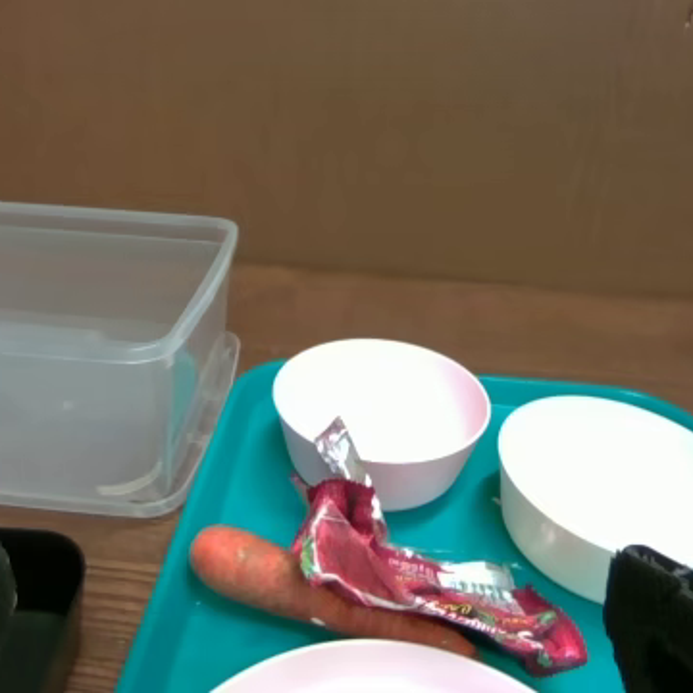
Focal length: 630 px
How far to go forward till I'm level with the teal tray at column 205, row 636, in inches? 4
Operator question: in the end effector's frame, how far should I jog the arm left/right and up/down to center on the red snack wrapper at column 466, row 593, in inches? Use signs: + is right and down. (3, 5)
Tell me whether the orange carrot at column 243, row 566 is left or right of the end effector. left
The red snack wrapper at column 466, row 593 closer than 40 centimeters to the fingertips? Yes.
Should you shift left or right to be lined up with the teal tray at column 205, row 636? left
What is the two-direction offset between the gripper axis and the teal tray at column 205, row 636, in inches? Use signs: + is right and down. (-2, 6)
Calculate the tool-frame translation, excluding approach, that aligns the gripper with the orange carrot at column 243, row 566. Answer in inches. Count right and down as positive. (-1, 5)
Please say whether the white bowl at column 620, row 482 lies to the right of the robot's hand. Yes.
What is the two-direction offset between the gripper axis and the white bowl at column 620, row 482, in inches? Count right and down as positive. (7, 6)
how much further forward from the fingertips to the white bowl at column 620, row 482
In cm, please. 21
